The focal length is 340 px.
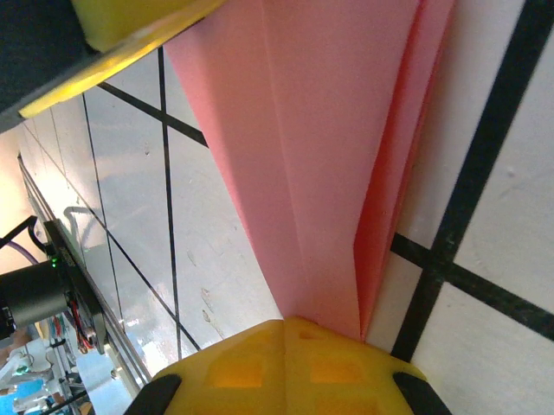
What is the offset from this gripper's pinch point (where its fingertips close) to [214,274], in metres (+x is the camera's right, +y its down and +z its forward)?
(-0.025, -0.012, 0.030)

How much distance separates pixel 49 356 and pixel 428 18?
1478 millimetres

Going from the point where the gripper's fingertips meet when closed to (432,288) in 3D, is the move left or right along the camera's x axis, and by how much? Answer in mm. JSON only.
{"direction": "right", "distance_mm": 25}

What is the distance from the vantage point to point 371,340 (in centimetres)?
7.3

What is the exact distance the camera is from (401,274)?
0.063 metres

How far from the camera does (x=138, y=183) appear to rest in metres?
0.157

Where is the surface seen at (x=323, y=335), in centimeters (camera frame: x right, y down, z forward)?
(1.1, 2.8, 7.8)

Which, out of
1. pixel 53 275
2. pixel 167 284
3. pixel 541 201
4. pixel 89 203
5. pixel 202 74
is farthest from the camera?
pixel 53 275

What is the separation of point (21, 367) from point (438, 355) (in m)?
1.452

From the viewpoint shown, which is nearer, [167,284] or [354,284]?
[354,284]

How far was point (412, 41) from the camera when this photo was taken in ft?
0.156

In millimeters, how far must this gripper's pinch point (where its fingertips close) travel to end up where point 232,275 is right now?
29

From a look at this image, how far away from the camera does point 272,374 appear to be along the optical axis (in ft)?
0.208

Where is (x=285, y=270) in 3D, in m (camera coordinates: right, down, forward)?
(0.002, 0.015, 0.085)

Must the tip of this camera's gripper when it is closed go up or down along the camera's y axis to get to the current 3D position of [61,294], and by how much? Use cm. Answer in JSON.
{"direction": "down", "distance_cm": 5.7}

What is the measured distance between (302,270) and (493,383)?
4.1 cm

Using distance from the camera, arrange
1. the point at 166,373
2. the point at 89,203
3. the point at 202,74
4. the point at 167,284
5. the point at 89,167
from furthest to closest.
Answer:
the point at 89,203, the point at 89,167, the point at 167,284, the point at 202,74, the point at 166,373

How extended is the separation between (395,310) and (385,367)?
0.011 m

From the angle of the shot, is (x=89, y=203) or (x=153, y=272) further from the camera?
(x=89, y=203)

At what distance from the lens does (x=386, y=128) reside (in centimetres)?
5.4

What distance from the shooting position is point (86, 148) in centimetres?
21.4

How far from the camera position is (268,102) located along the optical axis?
0.234ft

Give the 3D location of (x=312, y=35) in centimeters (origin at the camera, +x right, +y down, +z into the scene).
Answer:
(0.6, -3.0, 5.8)

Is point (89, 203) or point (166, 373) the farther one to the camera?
point (89, 203)

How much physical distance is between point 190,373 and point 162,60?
0.094m

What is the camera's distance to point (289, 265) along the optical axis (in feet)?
0.274

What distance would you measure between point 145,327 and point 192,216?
13.2 cm
